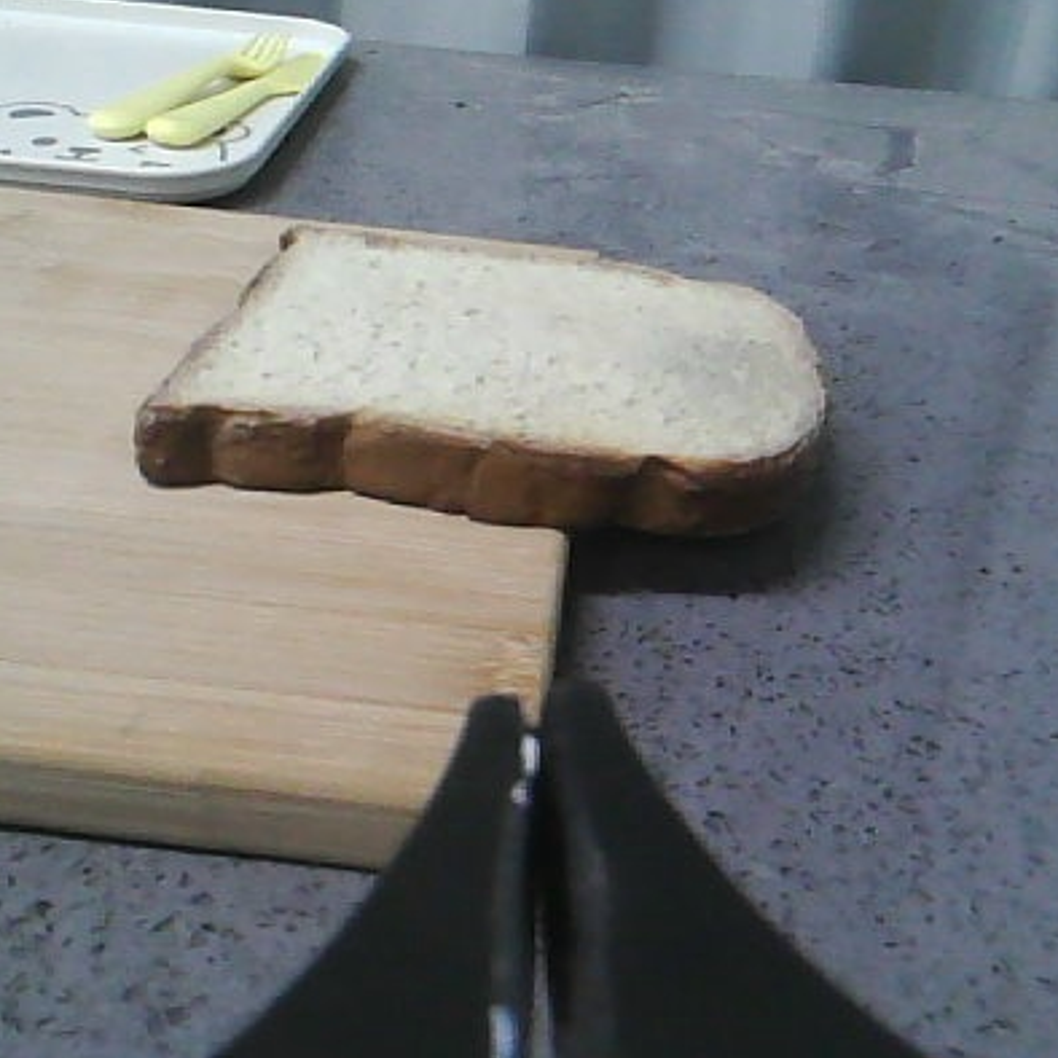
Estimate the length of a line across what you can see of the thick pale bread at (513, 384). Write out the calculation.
Actual size ~ 13.6 cm
Endpoints: (191, 349), (821, 419)
Apparent size = sqrt((821 - 191)**2 + (419 - 349)**2) = 634 px
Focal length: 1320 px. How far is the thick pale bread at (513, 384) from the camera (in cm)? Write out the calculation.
Depth = focal length * actual size / apparent size = 1320 * 13.6 / 634 = 28.3 cm
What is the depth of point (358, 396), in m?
0.272
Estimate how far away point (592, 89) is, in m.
0.659
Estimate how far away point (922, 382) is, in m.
0.377
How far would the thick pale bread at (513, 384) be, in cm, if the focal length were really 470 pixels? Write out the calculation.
Depth = focal length * actual size / apparent size = 470 * 13.6 / 634 = 10.1 cm
